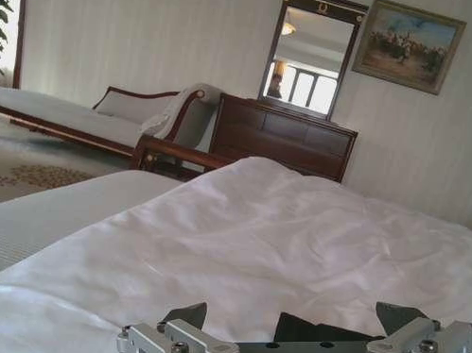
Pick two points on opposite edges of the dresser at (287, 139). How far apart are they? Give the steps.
Physical size ≈ 114.8 cm
Endpoints: (216, 123), (350, 154)
Apparent size = √((350 − 216)² + (154 − 123)²) = 138 px
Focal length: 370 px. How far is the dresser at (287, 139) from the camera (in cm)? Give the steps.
Depth = focal length × physical size ÷ apparent size = 370 × 114.8 ÷ 138 = 307.8 cm
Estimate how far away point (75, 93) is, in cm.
363.4
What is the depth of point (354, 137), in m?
3.041
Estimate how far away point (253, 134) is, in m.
3.100
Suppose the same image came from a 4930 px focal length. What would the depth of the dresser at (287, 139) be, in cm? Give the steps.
Depth = focal length × physical size ÷ apparent size = 4930 × 114.8 ÷ 138 = 4101.2 cm
